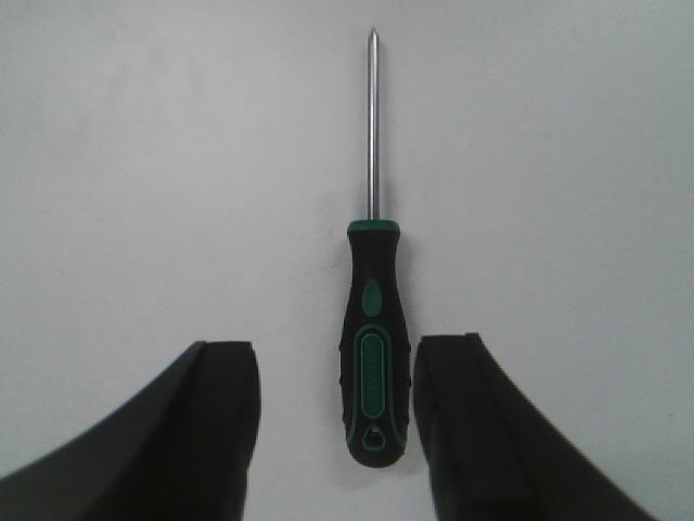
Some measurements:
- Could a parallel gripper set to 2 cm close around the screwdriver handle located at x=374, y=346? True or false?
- false
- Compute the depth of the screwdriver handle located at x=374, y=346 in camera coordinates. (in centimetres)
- approx. 23.6 cm
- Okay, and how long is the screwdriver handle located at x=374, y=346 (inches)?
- approx. 4.3 in
